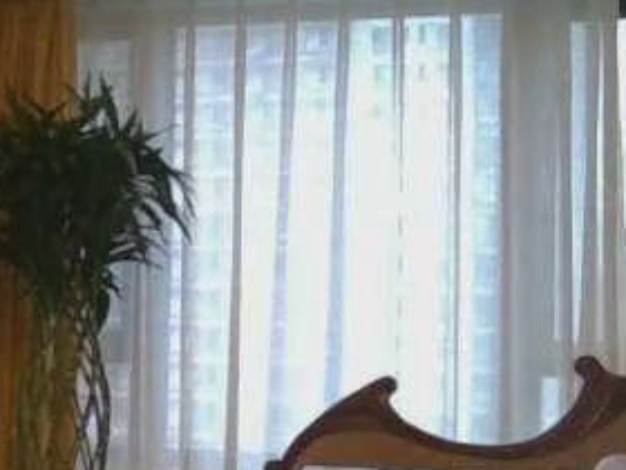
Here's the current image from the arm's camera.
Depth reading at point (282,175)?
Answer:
10.6 feet
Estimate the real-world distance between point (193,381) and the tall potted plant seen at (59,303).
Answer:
2.8 feet
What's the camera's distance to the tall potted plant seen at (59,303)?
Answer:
8.1 feet
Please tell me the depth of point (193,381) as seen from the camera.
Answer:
10.4 feet
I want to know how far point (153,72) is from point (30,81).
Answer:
1.5 feet
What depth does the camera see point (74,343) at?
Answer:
8.2 feet
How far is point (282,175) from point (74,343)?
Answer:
3.5 feet
